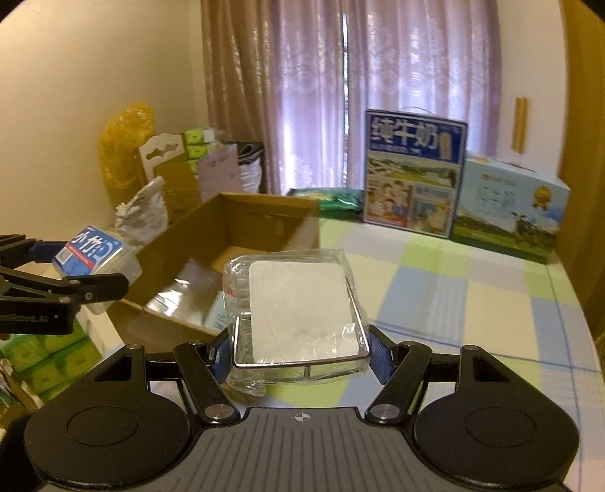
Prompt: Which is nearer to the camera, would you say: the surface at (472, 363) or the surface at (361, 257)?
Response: surface at (472, 363)

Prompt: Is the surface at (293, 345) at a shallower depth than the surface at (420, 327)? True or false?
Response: true

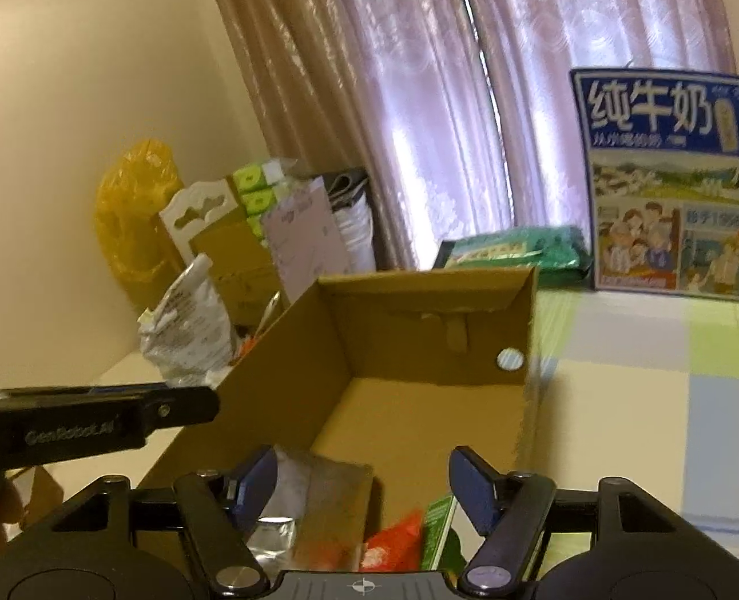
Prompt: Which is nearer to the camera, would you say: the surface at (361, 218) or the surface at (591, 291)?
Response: surface at (591, 291)

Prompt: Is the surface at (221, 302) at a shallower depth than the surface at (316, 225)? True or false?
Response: true

